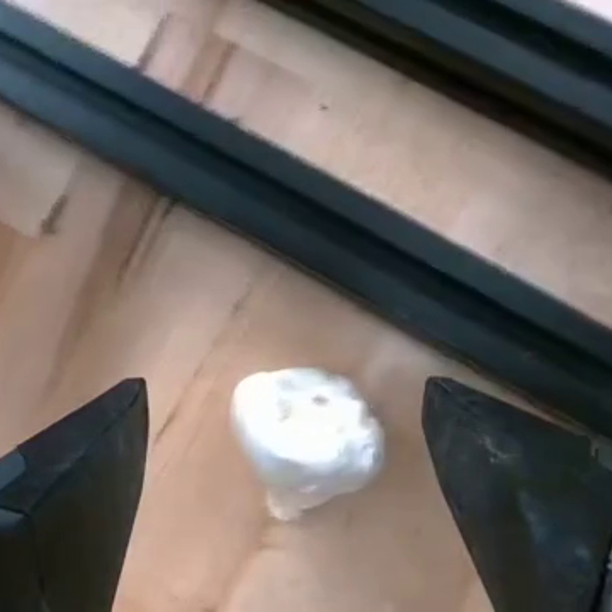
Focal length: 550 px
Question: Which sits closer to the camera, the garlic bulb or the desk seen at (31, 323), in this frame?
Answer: the garlic bulb

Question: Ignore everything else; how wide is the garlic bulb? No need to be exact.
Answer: 30 millimeters

